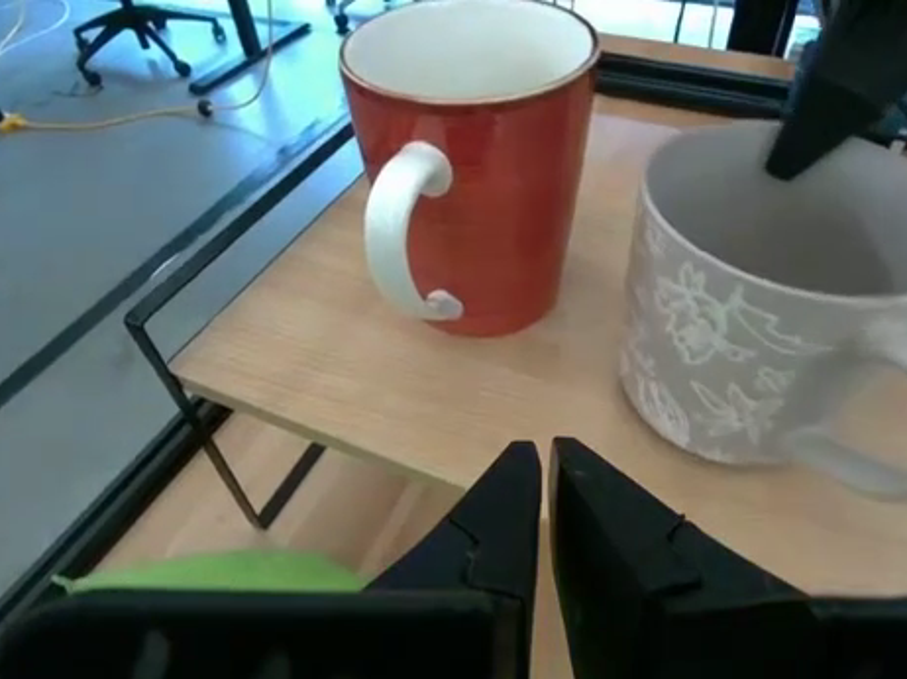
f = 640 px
Query: Counting the cup and the handle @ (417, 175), how many lie further left in the image than the handle: one or none?
Result: None
Query: In a vertically flipped version of this photo, is the cup on the left or right?
Result: Right
